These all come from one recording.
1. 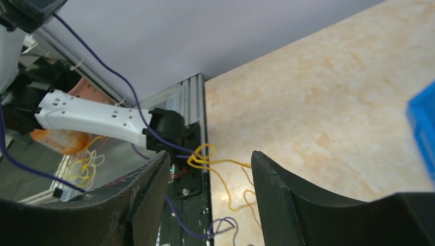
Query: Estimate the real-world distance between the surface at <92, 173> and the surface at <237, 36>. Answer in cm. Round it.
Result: 60 centimetres
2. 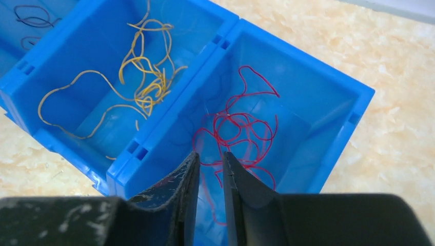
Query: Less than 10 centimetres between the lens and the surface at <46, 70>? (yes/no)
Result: no
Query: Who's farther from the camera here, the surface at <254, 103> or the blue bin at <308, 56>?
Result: the surface at <254, 103>
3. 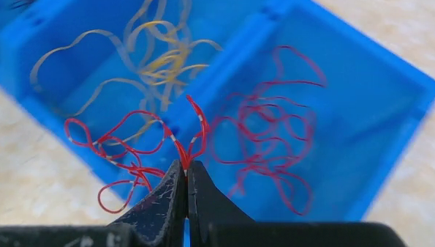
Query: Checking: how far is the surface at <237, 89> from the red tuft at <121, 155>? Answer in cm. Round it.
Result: 14 centimetres
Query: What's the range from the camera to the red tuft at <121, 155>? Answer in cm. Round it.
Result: 33 centimetres
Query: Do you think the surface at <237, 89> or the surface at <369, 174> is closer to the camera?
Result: the surface at <369, 174>
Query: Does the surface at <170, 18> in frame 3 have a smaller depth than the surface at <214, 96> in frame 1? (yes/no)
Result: yes
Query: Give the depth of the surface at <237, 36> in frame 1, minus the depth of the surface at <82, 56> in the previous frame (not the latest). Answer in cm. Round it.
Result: 38 centimetres
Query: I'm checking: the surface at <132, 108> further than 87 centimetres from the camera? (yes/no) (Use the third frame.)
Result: no
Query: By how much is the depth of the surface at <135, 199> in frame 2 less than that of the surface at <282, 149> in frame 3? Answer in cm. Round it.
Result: 28 centimetres
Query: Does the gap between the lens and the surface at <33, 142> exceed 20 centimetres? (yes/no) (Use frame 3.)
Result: yes
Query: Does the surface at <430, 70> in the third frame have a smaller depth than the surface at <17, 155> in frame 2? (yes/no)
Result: no
